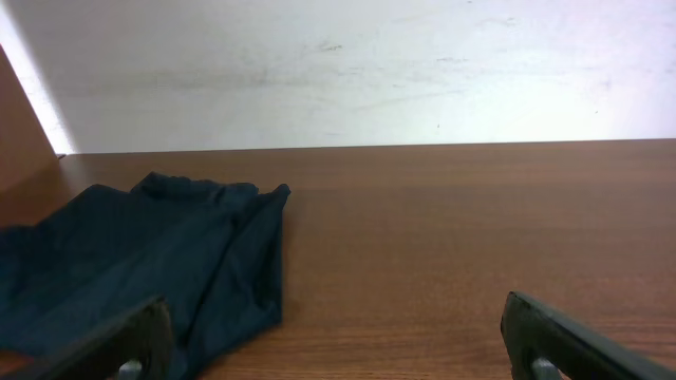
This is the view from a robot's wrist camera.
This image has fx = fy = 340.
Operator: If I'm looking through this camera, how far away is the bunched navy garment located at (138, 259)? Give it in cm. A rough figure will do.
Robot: about 30 centimetres
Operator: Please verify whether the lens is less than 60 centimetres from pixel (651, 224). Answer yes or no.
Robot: yes
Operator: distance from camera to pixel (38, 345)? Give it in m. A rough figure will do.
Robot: about 0.25 metres
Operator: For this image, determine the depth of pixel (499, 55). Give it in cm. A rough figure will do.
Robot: about 54 centimetres
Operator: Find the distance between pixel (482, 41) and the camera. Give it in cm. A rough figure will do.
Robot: about 53 centimetres
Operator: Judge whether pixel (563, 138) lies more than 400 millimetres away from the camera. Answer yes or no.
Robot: yes
